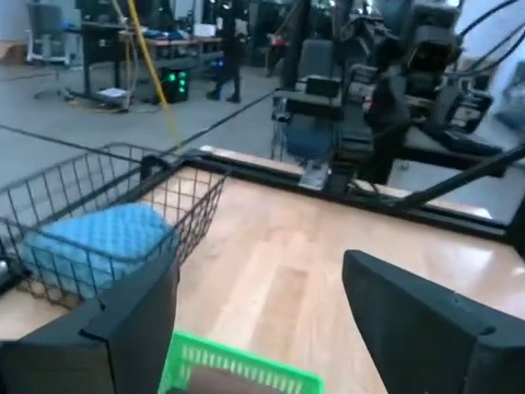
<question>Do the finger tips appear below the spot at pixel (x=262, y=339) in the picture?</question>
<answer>no</answer>
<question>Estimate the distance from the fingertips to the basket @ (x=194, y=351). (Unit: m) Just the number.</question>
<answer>0.269</answer>
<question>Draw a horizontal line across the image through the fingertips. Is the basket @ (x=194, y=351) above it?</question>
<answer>no</answer>
